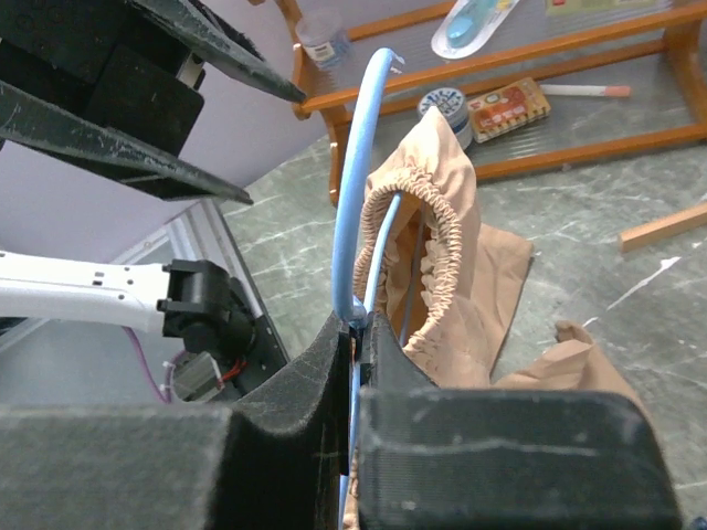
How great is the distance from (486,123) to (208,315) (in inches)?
17.47

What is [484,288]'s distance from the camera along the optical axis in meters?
0.550

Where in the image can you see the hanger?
(354, 188)

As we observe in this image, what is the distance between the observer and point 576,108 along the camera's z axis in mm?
642

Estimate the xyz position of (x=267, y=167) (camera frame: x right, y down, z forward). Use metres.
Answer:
(-0.146, -0.168, 0.832)

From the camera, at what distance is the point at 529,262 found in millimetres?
559

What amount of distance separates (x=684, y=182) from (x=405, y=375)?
0.599 metres

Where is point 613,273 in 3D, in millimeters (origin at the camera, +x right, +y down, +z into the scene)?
(290, 9, 514)

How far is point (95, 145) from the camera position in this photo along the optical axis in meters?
0.205

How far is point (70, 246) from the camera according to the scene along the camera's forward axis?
788mm

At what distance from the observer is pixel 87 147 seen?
0.205 meters

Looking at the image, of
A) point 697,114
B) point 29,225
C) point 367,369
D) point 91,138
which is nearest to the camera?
point 367,369

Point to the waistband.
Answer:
(426, 236)

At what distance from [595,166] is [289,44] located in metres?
0.464

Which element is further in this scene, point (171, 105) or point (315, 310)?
point (315, 310)

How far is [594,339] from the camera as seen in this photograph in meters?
0.486

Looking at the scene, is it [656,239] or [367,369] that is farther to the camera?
[656,239]

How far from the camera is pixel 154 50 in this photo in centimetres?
23.9

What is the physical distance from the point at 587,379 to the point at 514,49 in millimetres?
365
